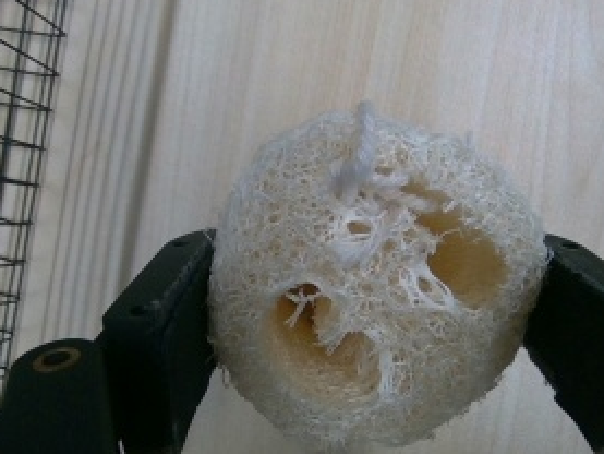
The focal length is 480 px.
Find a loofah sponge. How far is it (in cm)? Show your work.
Position in the image: (380, 263)
Edges: (312, 439), (426, 132)
Span in pixels = √((426 − 312)² + (439 − 132)²) = 327 px
Actual span ≈ 5.5 cm
Depth = focal length × actual span ÷ span in pixels = 480 × 5.5 ÷ 327 = 8.1 cm
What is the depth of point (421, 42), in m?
0.162
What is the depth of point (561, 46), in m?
0.162
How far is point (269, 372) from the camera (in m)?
0.079
